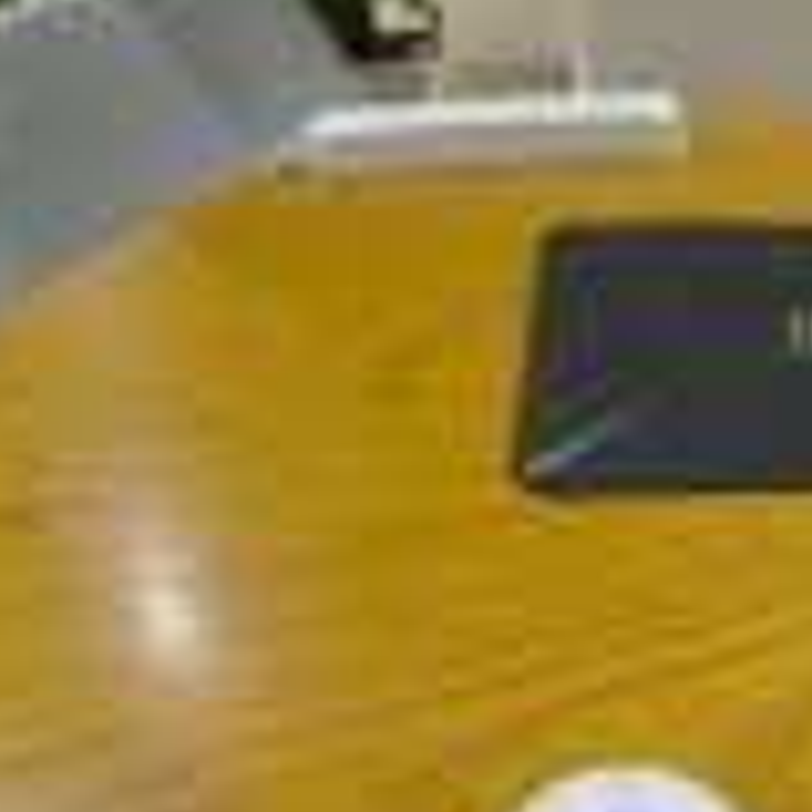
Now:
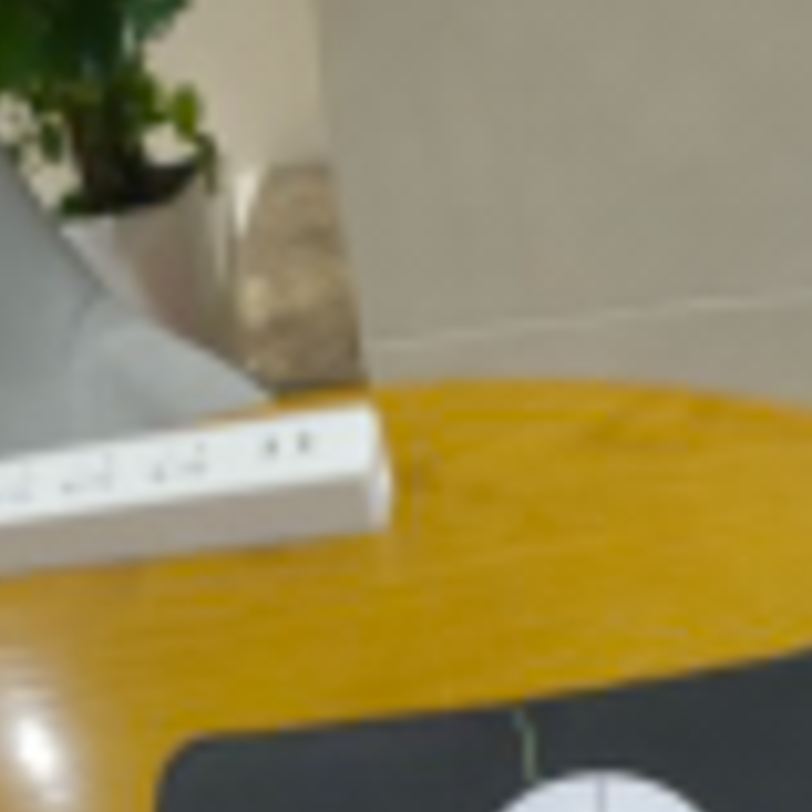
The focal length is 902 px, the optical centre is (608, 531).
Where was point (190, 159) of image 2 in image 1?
[415, 28]
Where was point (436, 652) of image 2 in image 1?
[720, 207]
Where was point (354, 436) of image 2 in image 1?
[664, 104]
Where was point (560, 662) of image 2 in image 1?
[797, 218]
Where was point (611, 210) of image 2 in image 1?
[807, 74]
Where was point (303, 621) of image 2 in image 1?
[629, 191]
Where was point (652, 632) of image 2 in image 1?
out of view
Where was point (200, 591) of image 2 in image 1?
[553, 178]
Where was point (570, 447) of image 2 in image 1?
[797, 144]
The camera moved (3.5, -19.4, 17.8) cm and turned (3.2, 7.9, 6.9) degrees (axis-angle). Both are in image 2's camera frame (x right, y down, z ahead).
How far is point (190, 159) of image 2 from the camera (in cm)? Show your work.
In image 1: (415, 28)
Lens distortion: too large to triangulate
Depth ≈ 146.1 cm
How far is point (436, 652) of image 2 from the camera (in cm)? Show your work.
In image 1: (720, 207)
Lens distortion: too large to triangulate
Depth ≈ 30.4 cm
